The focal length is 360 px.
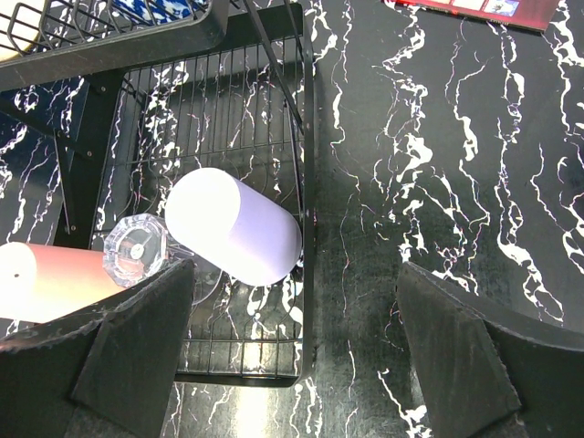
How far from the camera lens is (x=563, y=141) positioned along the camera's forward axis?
1.156 feet

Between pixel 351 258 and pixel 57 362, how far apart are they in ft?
1.063

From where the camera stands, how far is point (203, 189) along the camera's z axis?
0.850 feet

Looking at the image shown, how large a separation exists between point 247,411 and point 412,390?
0.162 meters

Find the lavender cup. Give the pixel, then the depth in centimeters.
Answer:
(233, 226), 24.9 centimeters

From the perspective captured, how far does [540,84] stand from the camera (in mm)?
374

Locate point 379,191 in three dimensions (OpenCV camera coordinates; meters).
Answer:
(0.090, -0.034, 0.386)

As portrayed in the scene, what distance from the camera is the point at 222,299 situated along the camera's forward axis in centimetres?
39.6

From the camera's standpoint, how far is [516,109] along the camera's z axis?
1.226 feet

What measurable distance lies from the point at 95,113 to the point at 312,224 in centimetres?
32.4

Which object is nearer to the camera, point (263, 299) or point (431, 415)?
point (431, 415)

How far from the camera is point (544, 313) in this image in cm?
31.5

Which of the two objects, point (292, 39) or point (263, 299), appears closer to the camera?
point (263, 299)

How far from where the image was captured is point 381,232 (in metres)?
0.373

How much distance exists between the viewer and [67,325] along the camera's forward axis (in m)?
0.083

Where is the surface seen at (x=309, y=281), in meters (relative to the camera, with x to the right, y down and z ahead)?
(0.014, 0.059, 0.362)

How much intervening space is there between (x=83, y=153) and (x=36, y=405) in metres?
0.447
